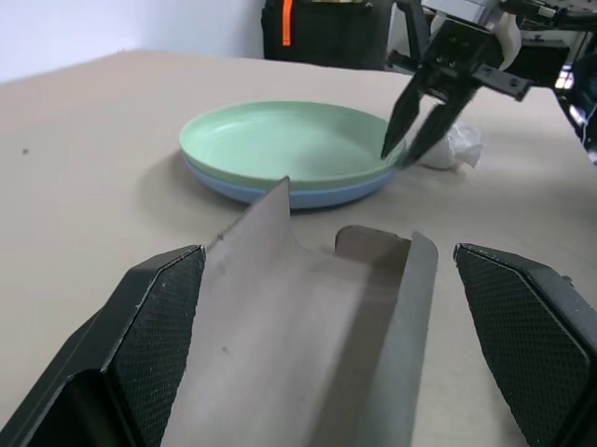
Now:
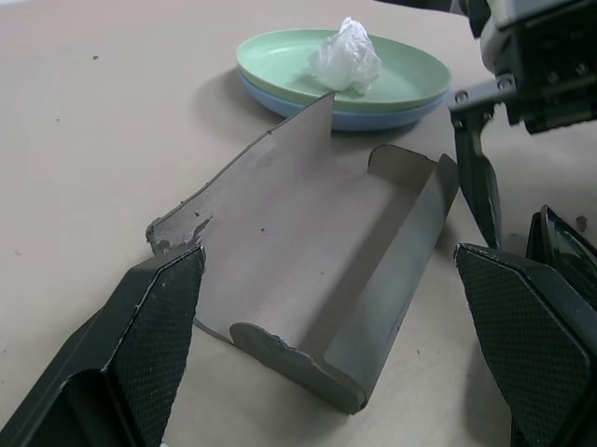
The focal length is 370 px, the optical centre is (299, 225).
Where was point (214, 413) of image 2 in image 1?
out of view
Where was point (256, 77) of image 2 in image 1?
[201, 163]
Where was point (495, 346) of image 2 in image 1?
on the gripper
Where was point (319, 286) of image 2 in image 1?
[301, 418]
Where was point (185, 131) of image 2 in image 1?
[126, 229]
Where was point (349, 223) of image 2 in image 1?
[325, 322]
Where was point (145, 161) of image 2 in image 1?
[79, 273]
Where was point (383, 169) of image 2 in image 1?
[353, 250]
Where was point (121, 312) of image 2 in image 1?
on the gripper
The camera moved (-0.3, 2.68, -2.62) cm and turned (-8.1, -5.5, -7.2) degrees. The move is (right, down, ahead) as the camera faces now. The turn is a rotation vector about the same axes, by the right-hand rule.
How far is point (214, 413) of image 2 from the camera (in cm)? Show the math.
In image 1: out of view, so can't triangulate
Depth ~ 13.7 cm
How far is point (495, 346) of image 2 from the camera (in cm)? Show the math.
In image 1: it moves with the camera, so can't triangulate
Depth ~ 8.2 cm
